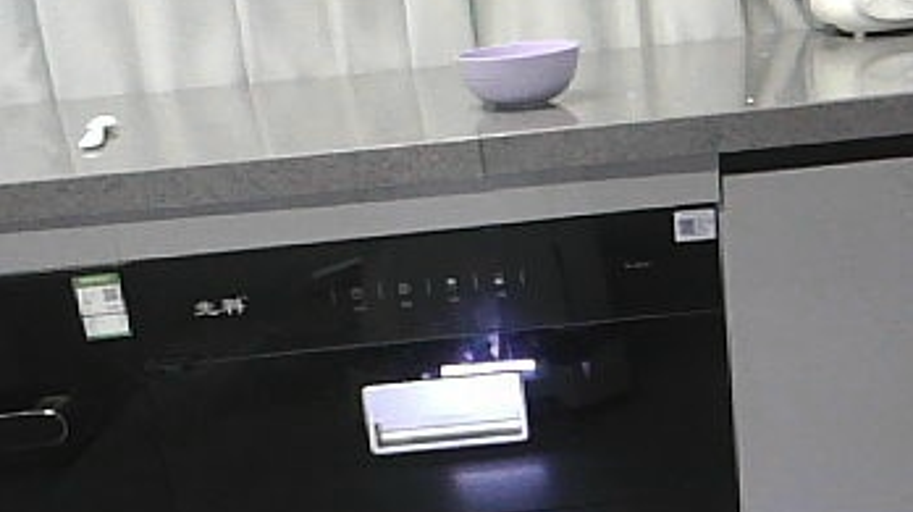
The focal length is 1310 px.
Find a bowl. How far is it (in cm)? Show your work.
Position in the image: (512, 74)
Edge pixels: (463, 73), (573, 73)
Size in pixels = 573 - 463 = 110 px
True size ≈ 11.6 cm
Distance from the camera = focal length × true size / size in pixels = 1310 × 11.6 / 110 = 138.1 cm
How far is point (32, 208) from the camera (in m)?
1.273
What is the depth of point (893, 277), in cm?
130.4
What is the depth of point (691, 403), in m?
1.360
